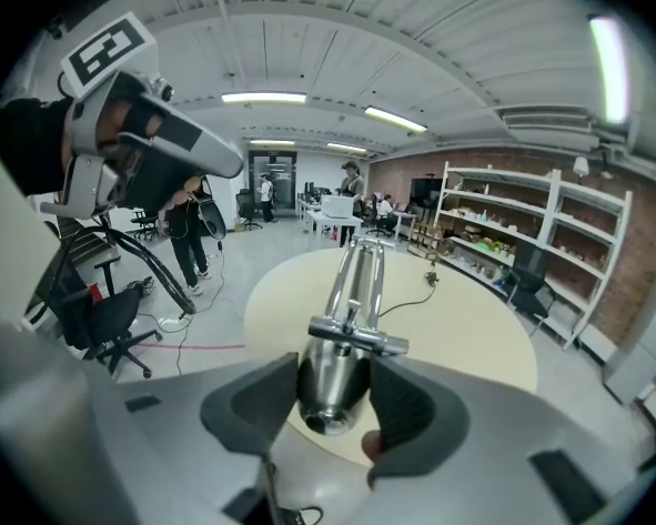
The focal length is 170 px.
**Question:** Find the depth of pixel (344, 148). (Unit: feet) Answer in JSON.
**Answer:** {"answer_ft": 14.9}

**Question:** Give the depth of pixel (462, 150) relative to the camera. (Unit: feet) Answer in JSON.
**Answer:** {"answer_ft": 8.5}

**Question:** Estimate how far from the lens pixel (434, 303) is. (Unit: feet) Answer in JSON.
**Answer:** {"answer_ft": 1.6}

